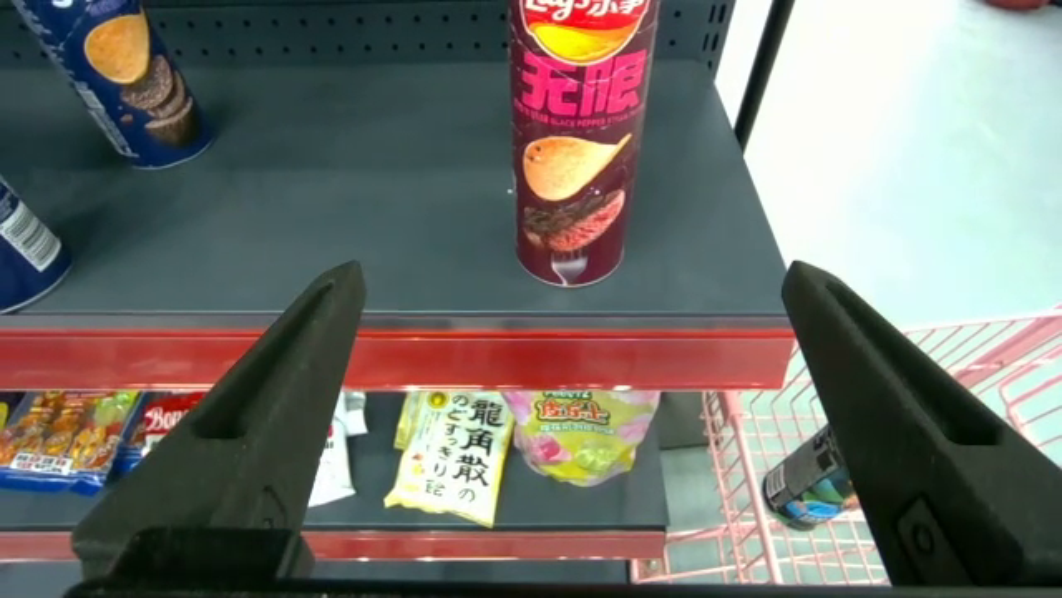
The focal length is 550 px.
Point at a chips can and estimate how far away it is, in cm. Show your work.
Position in the image: (102, 44)
Opposite edges: (80, 94), (158, 41)
Apparent span = √((158 − 80)² + (94 − 41)²) = 94 px
True span ≈ 6.0 cm
Distance = focal length × true span / apparent span = 550 × 6.0 / 94 = 35.1 cm
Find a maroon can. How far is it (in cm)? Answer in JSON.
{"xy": [581, 40], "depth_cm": 20.1}
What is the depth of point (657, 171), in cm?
38.3
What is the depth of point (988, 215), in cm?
182.0
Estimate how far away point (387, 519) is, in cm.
65.1
